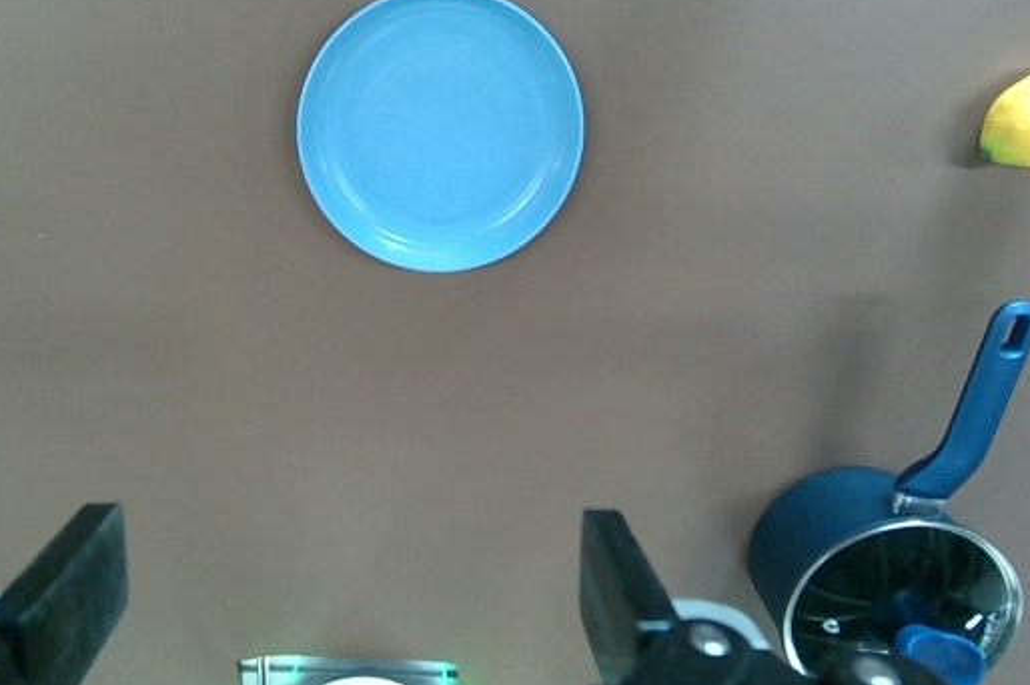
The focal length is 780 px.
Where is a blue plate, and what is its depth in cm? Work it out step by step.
Position in the image: (439, 127)
Edge pixels: (297, 129), (582, 129)
Size in pixels = 582 − 297 = 285 px
True size ≈ 20.0 cm
Distance from the camera = focal length × true size ÷ size in pixels = 780 × 20.0 ÷ 285 = 54.7 cm
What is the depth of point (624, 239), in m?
0.580
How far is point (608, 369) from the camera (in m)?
0.608
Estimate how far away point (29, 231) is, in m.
0.585
